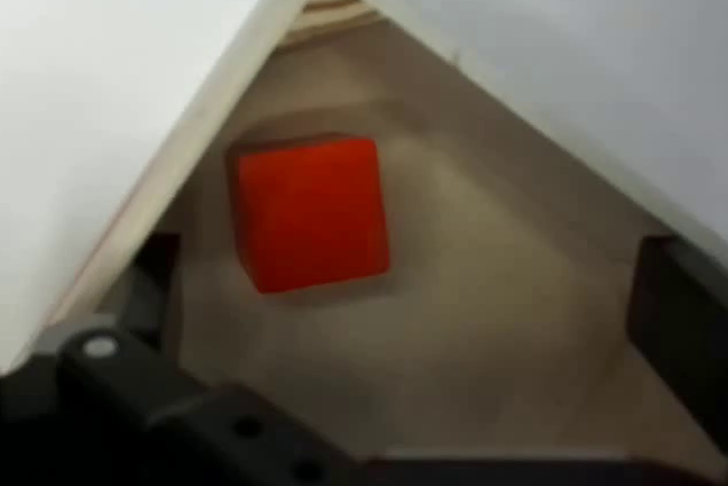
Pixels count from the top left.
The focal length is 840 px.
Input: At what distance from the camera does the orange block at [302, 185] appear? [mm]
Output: 181mm
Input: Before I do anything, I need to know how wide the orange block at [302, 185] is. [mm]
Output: 33mm
